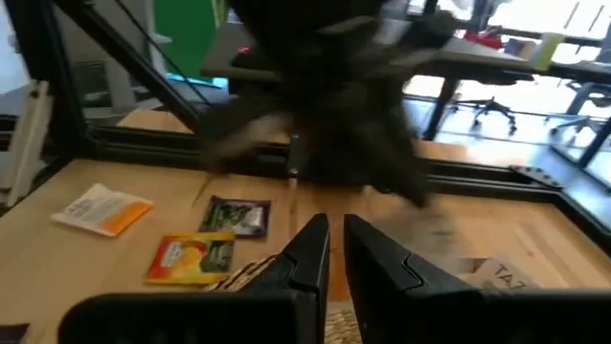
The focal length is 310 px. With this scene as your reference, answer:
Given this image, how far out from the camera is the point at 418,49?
197 millimetres

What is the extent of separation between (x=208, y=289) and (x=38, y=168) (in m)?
0.28

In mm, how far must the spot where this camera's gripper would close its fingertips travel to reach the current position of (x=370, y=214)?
315

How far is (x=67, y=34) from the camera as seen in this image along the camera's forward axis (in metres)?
0.36

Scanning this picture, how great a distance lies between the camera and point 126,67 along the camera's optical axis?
0.37 metres

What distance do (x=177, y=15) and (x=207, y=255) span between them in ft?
7.66

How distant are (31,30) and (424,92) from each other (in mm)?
3058

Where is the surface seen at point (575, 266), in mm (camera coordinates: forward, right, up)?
(380, 326, -116)

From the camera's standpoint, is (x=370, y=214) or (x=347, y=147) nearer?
(x=347, y=147)

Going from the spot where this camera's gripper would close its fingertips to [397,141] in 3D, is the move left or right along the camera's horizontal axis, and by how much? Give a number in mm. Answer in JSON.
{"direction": "right", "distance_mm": 37}

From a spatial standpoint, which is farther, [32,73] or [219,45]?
[219,45]

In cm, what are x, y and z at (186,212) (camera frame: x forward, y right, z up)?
(37.1, -15.2, -4.8)

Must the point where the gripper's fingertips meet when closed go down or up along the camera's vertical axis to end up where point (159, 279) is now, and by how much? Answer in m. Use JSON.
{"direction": "down", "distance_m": 0.081}

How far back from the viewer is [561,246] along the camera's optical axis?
1.344 ft

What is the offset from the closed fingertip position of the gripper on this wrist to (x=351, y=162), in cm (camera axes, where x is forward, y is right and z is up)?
(7.2, 1.2, 2.4)

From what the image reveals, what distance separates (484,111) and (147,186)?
3668 mm

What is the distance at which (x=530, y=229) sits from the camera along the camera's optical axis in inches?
16.98

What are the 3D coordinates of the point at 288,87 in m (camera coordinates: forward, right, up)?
(0.164, -0.013, 0.045)

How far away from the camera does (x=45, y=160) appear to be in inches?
16.08

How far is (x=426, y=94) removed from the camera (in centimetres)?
299.1

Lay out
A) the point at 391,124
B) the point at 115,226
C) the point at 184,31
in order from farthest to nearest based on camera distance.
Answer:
the point at 184,31 → the point at 115,226 → the point at 391,124

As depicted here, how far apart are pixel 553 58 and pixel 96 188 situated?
241.2 cm

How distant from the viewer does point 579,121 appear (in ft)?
10.33

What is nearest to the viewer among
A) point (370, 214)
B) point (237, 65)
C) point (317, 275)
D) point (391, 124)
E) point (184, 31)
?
point (317, 275)

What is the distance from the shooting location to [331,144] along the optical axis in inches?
7.04

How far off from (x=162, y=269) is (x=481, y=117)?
3.72 metres

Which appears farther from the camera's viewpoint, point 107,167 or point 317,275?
point 107,167
